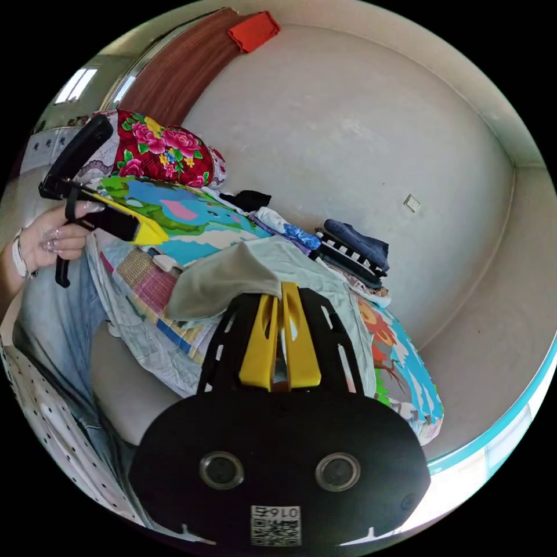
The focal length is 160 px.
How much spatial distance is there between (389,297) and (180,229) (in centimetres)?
122.4

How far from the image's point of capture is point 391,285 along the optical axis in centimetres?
140.5

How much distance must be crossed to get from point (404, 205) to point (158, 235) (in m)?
1.689

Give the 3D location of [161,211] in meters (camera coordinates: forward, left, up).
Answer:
(0.450, 0.421, 0.254)

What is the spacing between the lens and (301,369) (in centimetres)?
6.3

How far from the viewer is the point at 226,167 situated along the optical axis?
1.271m

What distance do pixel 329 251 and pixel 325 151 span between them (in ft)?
2.998

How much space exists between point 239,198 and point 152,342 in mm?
1135

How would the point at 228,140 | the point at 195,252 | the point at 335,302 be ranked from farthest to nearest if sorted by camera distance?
the point at 228,140 > the point at 335,302 > the point at 195,252

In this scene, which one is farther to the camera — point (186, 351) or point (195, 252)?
point (195, 252)

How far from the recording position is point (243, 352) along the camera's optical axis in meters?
0.068

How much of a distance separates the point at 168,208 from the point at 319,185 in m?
1.175

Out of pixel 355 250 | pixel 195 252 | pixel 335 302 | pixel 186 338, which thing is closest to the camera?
pixel 186 338

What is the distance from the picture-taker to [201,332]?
10.57 inches

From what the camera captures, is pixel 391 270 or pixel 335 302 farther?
pixel 391 270

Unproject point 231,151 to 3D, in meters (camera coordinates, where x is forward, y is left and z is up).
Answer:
(1.201, 0.463, 1.248)

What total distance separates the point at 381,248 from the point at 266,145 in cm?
130.7

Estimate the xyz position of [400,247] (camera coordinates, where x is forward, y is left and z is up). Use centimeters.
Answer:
(124.4, -110.2, 33.4)

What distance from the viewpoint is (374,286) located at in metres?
0.981

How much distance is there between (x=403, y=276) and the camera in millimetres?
1342

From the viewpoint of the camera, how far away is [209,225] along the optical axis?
58.9 centimetres

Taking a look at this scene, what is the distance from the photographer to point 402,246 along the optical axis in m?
1.238

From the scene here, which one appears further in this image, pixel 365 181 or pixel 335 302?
pixel 365 181
